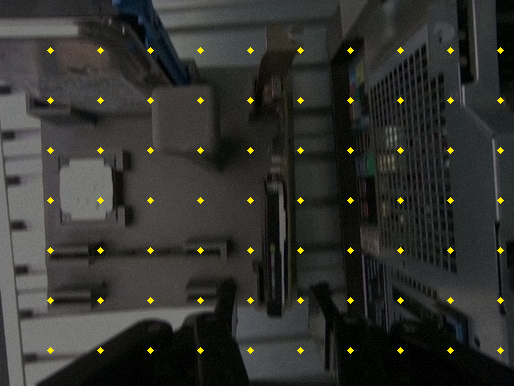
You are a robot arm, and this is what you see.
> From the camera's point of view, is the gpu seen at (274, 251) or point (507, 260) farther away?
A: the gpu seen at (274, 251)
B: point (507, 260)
A
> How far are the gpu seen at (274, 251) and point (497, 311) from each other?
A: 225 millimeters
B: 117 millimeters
B
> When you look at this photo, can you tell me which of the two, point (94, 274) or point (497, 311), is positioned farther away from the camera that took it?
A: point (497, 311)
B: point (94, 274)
B
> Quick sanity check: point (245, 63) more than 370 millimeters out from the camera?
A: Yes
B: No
B
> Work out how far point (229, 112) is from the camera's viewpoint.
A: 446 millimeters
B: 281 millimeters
B
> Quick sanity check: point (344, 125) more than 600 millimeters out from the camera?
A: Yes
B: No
B
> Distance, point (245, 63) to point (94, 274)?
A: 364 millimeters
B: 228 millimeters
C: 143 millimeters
B
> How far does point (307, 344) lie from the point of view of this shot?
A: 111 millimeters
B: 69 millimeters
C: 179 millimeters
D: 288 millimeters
D
